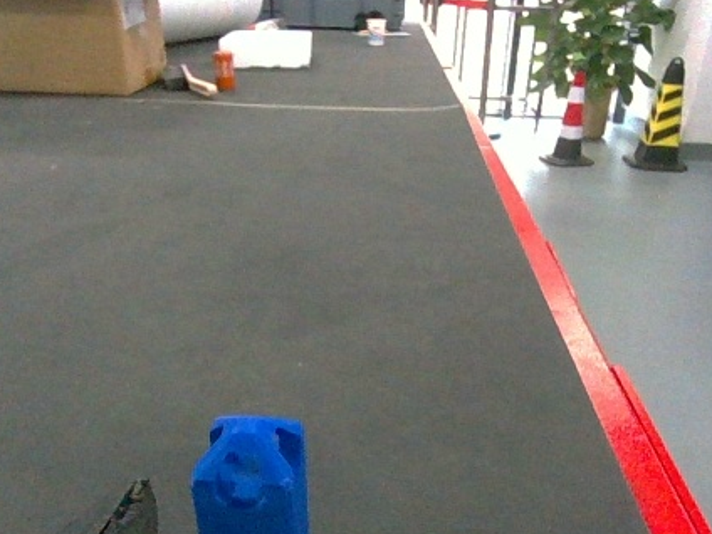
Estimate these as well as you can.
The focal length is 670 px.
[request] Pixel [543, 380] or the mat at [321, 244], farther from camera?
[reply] Of the two, pixel [543, 380] and the mat at [321, 244], the farther is the mat at [321, 244].
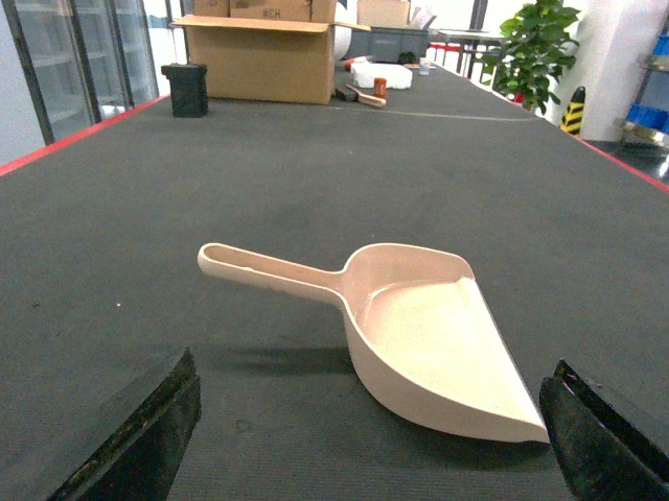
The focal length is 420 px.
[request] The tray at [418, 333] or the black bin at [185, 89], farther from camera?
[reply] Of the two, the tray at [418, 333] and the black bin at [185, 89], the farther is the black bin.
